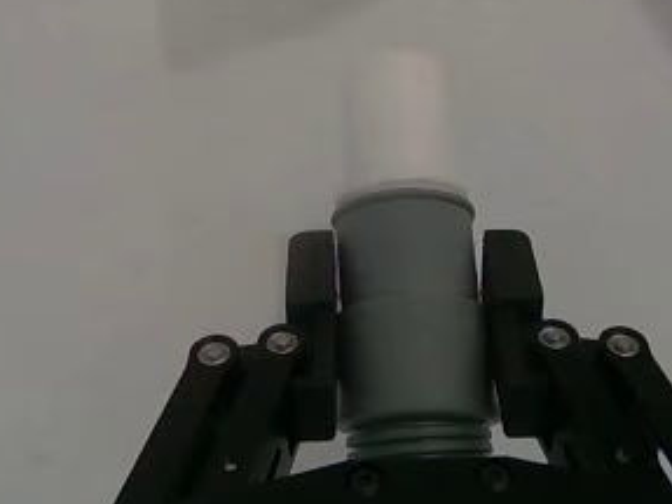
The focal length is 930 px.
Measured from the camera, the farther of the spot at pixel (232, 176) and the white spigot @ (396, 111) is the spot at pixel (232, 176).
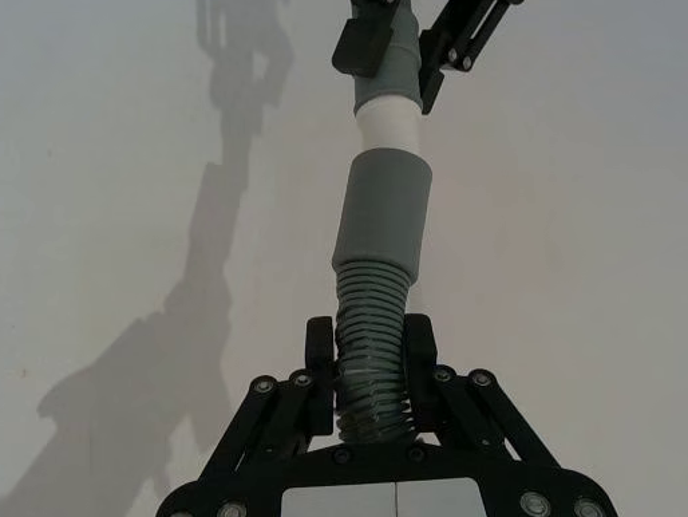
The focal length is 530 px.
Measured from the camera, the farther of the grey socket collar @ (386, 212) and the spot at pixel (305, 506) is the grey socket collar @ (386, 212).
